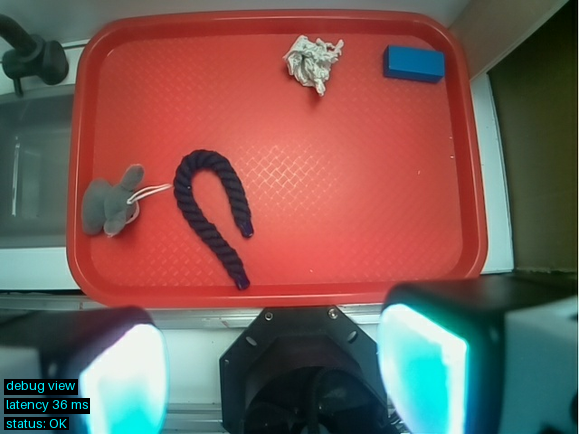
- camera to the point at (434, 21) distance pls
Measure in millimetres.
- It's roughly 306 millimeters from the lens.
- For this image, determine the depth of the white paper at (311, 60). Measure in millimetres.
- The depth is 286 millimeters.
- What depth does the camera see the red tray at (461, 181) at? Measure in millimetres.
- About 297 millimeters from the camera.
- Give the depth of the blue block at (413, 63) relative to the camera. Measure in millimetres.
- 298 millimeters, roughly.
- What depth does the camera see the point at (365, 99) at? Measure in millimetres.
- About 307 millimeters from the camera.
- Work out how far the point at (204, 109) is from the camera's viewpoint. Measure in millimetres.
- Roughly 306 millimeters from the viewpoint.
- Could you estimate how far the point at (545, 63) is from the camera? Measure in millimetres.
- Approximately 244 millimeters.
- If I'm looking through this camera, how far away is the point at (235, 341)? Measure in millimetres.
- Its depth is about 280 millimeters.
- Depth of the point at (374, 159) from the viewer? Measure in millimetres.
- I'd estimate 302 millimeters.
